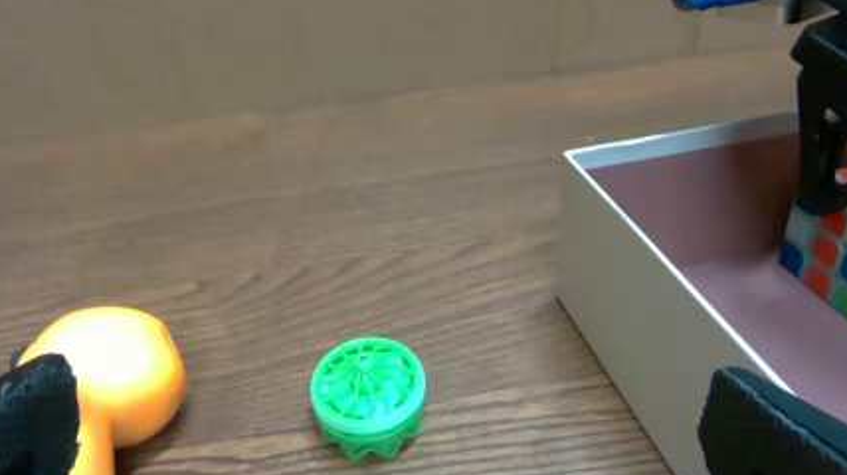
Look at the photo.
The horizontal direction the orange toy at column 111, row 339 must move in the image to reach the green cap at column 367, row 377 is right.
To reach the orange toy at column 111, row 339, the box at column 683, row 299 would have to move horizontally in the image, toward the left.
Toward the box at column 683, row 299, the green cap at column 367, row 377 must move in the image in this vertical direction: up.
